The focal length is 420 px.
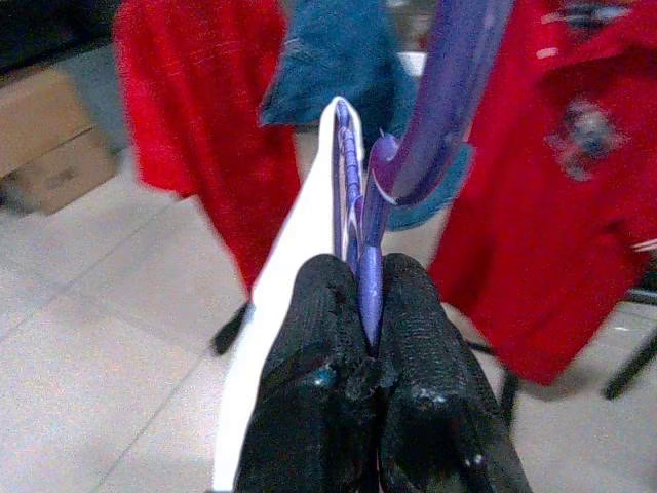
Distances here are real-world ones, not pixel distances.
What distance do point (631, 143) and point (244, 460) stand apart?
0.52m

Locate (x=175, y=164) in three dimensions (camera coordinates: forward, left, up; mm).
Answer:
(612, 229, 114)

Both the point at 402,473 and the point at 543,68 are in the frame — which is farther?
the point at 543,68

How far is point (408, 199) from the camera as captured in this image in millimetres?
63

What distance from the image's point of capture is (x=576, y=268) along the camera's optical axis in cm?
54.6

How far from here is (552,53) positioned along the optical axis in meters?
0.48

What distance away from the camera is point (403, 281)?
3.10 inches

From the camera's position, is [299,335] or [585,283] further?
[585,283]

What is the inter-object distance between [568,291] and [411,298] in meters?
0.60

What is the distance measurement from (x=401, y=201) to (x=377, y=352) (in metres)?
0.03

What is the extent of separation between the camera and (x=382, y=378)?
0.06 metres

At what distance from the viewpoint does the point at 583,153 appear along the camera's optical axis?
1.612 feet

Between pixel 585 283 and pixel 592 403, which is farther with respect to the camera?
pixel 592 403

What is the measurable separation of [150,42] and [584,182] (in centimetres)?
59.1

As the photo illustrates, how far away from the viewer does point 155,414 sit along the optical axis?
2.970 ft

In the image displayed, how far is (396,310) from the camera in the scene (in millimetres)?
72

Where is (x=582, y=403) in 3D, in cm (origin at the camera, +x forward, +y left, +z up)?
(83.4, -51.8, -33.1)
